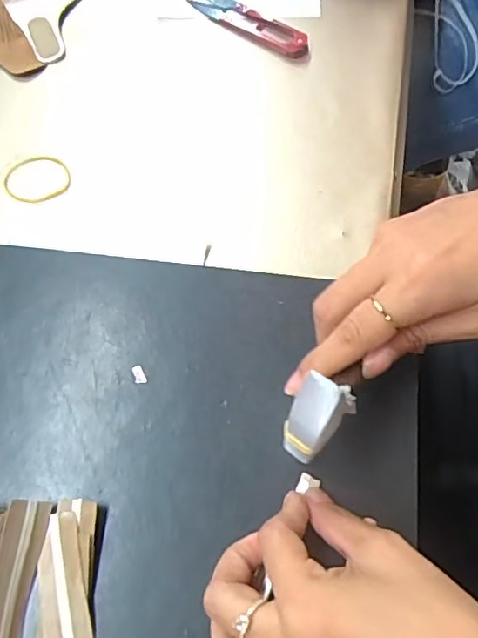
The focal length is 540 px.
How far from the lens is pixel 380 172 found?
1.296 ft

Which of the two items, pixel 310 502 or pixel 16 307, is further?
pixel 16 307

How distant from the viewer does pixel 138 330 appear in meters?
0.328

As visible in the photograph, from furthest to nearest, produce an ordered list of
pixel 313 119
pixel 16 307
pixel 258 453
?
pixel 313 119
pixel 16 307
pixel 258 453

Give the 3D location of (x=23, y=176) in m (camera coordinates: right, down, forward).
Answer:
(-0.159, -0.106, 0.397)

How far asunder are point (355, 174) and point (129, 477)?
0.857 feet

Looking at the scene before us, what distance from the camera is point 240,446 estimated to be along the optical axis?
0.300m

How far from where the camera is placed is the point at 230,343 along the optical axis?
324 mm

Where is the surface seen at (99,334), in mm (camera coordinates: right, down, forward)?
(-85, 10, 328)

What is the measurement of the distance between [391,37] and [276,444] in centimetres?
34.6

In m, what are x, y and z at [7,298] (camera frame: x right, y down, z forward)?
(-0.147, -0.013, 0.340)

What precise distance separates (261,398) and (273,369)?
19mm

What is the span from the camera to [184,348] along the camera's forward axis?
324mm

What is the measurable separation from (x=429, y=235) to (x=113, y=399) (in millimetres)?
193

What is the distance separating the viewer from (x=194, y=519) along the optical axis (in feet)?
0.936

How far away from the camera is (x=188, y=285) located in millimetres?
339

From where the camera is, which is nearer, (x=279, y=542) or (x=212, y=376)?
(x=279, y=542)

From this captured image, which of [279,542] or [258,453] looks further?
[258,453]

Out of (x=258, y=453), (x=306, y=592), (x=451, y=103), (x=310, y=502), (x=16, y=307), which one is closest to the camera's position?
(x=306, y=592)

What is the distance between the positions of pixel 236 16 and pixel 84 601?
443 mm

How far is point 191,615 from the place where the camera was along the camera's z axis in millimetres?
269

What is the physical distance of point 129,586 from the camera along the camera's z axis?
274mm

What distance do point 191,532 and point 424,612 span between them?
125mm
